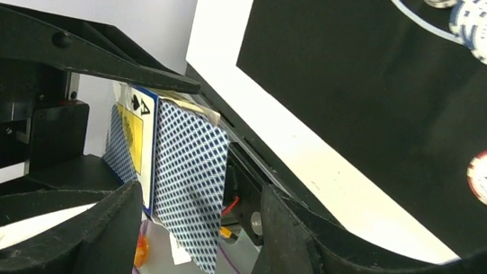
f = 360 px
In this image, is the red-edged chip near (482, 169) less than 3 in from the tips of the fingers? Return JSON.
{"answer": false}
